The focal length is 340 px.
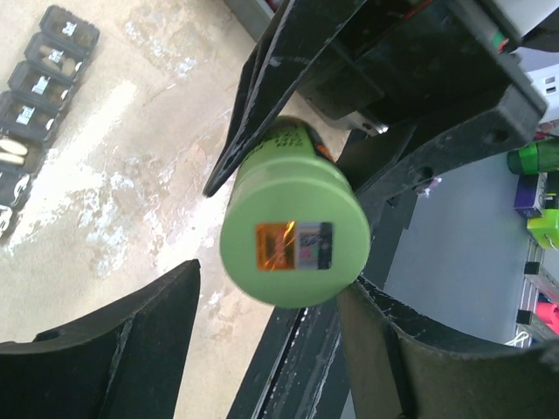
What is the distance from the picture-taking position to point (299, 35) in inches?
4.77

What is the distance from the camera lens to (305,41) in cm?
12.2

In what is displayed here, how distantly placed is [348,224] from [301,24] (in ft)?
0.236

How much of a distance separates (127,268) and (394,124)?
26.6 cm

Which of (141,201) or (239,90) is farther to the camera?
(141,201)

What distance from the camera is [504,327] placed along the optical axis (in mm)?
669

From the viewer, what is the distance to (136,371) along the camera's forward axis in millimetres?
83

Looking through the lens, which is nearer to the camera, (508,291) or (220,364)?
(220,364)

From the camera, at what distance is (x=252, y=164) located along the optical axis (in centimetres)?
12.7

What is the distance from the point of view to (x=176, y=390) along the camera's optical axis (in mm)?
116

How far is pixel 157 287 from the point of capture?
107 millimetres

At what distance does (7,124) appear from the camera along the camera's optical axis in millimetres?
258

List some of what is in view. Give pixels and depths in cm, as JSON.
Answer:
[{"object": "cap", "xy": [293, 231], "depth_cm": 10.8}]

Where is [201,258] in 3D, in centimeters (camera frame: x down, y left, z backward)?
(4.9, 8.8, -35.6)

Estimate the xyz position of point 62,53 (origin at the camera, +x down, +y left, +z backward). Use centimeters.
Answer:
(-13.3, 18.7, -28.3)

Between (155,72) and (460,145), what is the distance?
0.317m

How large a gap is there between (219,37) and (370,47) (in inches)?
12.08

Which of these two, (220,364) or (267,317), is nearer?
(220,364)
